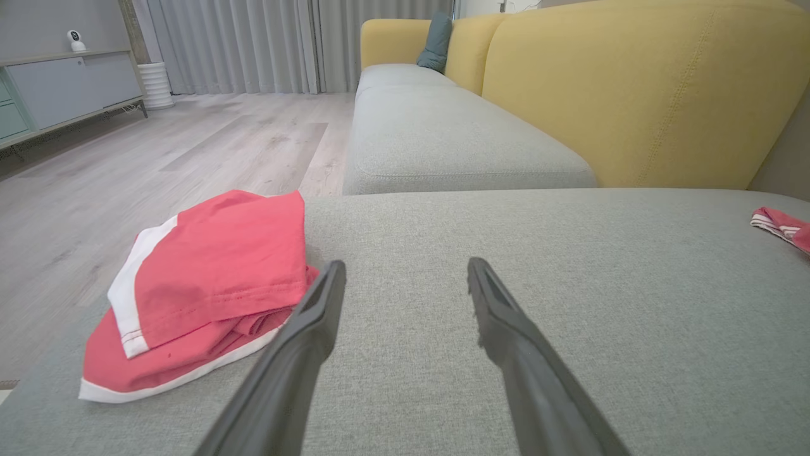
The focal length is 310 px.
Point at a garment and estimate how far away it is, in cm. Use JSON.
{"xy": [215, 277], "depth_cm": 23.0}
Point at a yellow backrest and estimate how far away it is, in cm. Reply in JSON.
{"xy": [659, 83], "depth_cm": 57.2}
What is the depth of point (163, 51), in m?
3.129
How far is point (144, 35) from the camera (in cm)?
275.4
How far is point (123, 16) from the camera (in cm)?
243.9
